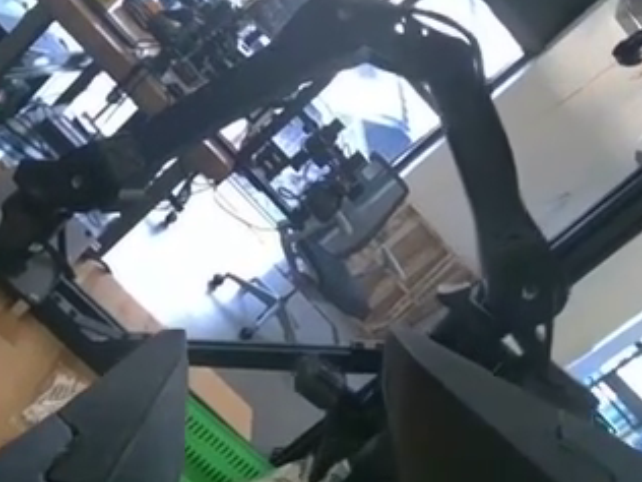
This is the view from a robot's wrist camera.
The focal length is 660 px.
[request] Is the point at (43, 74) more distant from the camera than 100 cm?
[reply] yes
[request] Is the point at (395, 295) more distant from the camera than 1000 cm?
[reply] no
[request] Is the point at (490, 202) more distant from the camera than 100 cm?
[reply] no
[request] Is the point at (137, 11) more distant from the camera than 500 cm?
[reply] no
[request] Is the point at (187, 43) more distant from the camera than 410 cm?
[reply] no
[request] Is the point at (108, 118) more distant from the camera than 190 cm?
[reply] yes
